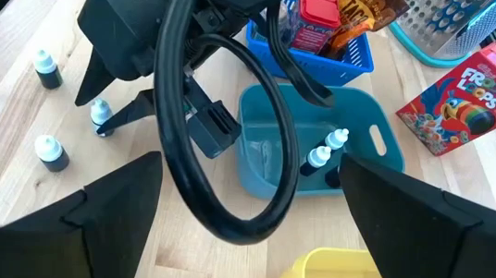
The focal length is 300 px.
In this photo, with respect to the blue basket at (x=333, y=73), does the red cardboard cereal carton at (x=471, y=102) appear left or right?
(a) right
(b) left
(a)
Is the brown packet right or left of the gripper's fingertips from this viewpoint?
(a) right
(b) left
(a)
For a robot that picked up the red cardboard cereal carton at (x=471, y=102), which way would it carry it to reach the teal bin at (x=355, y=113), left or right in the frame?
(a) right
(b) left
(b)
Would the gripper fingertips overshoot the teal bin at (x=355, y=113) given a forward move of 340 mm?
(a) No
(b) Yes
(b)
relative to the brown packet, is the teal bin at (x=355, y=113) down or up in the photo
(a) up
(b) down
(b)
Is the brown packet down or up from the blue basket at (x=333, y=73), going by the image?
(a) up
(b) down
(a)
